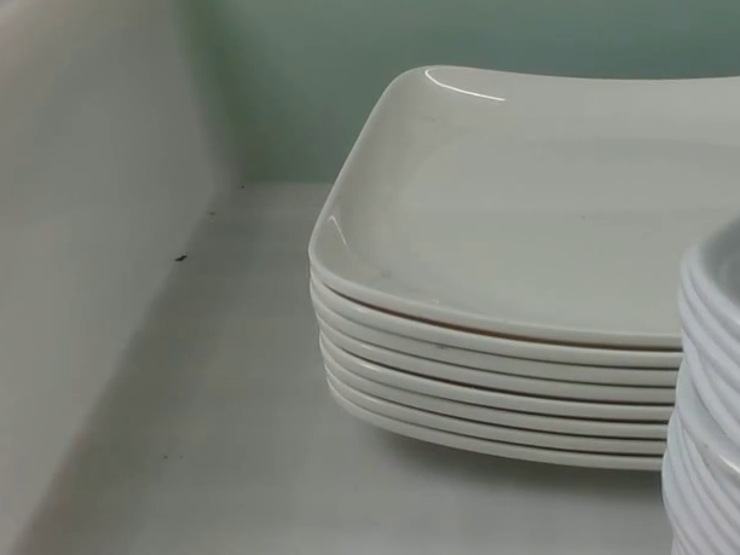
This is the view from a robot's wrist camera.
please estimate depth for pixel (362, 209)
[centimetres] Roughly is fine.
40 centimetres
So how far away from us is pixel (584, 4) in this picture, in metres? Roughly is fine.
0.56 metres
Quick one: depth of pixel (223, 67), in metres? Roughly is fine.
0.59 metres
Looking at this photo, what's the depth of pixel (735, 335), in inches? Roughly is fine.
8 inches
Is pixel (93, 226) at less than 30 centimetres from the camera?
no
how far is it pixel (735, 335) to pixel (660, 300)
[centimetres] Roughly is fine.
16 centimetres
